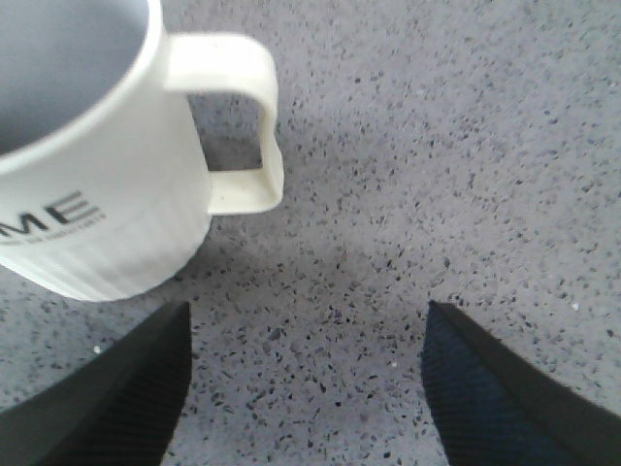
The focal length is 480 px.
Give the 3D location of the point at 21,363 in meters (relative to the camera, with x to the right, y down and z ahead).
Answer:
(-0.102, 0.051, 0.172)

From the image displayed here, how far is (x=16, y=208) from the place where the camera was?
10.6 cm

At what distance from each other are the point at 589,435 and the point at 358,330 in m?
0.12

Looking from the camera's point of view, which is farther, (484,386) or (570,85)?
(570,85)

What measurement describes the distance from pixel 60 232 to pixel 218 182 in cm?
7.4

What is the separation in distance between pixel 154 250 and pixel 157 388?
7.7cm

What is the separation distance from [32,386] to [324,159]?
0.14 m

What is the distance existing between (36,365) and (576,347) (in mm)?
196

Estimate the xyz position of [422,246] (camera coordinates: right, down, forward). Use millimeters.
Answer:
(46, 10, 193)

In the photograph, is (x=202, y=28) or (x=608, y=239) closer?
(x=608, y=239)

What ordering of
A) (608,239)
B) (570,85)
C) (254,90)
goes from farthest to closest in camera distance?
(570,85), (608,239), (254,90)

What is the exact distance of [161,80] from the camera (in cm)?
11.3

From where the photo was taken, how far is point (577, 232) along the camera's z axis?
0.644ft

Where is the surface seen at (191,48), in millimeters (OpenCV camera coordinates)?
(-29, -44, 121)

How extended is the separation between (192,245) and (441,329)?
109mm

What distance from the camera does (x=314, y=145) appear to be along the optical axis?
0.697ft

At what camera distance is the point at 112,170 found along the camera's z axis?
0.11m

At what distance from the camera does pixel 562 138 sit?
0.21 metres

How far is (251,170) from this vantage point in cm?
20.7

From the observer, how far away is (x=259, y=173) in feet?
0.62

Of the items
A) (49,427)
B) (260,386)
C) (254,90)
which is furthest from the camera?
(260,386)

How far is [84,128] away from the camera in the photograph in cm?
9.9

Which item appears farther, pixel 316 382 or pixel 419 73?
pixel 419 73
